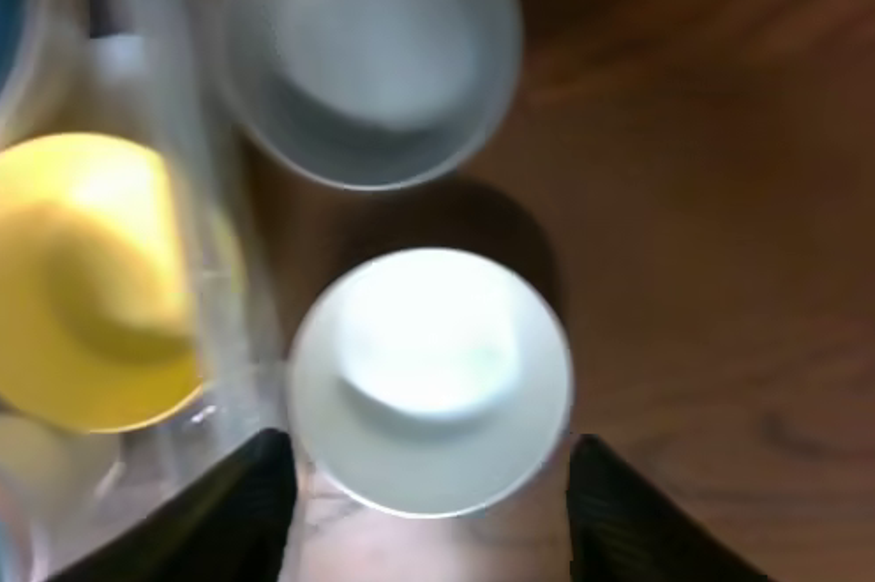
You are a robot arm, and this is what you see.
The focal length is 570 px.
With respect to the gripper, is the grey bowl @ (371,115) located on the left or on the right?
left
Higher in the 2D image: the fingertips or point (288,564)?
the fingertips
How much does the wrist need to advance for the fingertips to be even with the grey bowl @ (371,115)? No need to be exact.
about 21cm
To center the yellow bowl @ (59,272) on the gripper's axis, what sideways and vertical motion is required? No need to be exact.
17cm to the left and 4cm down
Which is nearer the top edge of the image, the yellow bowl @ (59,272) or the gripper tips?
the yellow bowl @ (59,272)
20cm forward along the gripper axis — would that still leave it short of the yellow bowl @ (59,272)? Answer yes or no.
no
